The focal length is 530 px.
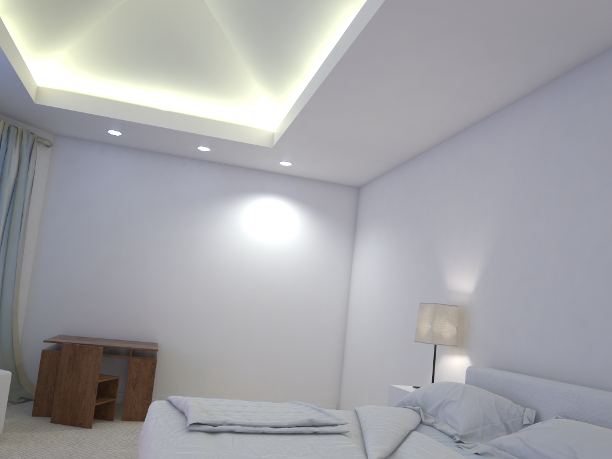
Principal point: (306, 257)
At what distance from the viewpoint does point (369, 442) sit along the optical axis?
2.03m

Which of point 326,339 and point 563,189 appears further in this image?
point 326,339

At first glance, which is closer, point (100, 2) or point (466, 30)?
point (466, 30)

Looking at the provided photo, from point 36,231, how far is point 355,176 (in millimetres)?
3161

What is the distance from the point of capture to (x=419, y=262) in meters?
4.33

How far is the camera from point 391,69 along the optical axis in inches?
123

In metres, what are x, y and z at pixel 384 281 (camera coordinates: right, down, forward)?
(0.74, 0.22, 4.96)

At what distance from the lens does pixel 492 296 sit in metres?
3.35

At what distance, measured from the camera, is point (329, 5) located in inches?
123

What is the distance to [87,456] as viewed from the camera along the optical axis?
331 cm

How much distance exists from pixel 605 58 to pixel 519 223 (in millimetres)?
975

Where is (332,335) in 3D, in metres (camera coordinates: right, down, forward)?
(0.29, 0.84, 5.73)

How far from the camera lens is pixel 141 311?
5212 millimetres

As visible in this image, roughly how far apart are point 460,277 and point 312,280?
7.34 feet

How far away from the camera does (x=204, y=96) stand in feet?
15.3

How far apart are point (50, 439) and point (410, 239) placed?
3.13 meters

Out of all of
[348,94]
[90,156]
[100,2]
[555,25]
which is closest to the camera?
[555,25]

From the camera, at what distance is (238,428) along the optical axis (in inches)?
81.4

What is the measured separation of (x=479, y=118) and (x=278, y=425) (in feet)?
8.62

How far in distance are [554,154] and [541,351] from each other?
3.60 feet

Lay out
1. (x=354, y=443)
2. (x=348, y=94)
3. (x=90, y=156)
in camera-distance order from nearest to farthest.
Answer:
1. (x=354, y=443)
2. (x=348, y=94)
3. (x=90, y=156)

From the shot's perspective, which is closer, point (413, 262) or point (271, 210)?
point (413, 262)

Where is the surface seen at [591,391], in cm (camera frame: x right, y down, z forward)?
(125, 59, 232)
